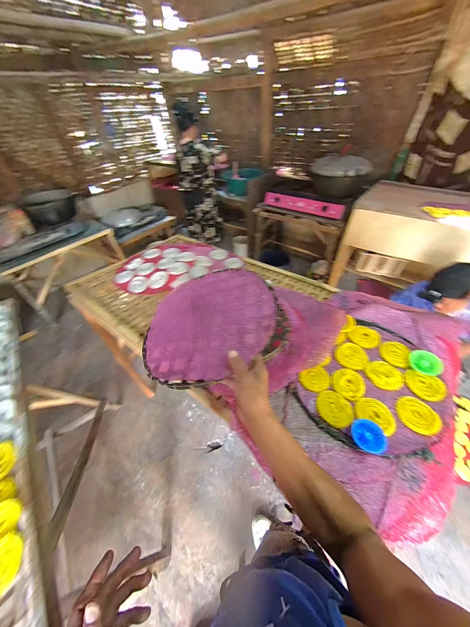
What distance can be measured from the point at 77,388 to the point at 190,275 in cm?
140.4

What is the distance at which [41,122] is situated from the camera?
1.745m

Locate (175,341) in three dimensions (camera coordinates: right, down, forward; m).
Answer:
(-0.148, 0.070, 0.534)

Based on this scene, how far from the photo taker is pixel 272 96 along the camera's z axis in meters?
1.906

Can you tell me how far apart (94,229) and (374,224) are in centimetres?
231.3

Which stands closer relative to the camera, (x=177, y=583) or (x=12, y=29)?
(x=177, y=583)

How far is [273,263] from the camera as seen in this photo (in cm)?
222.5

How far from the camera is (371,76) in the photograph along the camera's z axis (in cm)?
152.4

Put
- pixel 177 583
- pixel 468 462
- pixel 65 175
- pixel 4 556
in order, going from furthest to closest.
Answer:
1. pixel 65 175
2. pixel 468 462
3. pixel 177 583
4. pixel 4 556

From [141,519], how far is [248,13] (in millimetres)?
3483

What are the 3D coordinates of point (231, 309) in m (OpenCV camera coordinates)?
(-0.009, -0.009, 0.542)

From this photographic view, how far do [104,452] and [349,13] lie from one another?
315.2 cm

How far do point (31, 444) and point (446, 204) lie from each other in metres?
2.382

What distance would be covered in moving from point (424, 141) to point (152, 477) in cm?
279.2

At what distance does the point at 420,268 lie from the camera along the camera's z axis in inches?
59.08

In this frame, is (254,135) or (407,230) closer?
(407,230)

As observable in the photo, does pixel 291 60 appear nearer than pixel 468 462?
No

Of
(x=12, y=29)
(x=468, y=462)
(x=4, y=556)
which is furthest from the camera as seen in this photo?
(x=12, y=29)

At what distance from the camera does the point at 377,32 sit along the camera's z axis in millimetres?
1368

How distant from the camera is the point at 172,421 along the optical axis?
1414 millimetres

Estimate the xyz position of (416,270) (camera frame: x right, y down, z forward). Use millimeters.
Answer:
(1287, -305, 1522)

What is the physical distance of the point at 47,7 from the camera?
4.911 feet

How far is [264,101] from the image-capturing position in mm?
1985
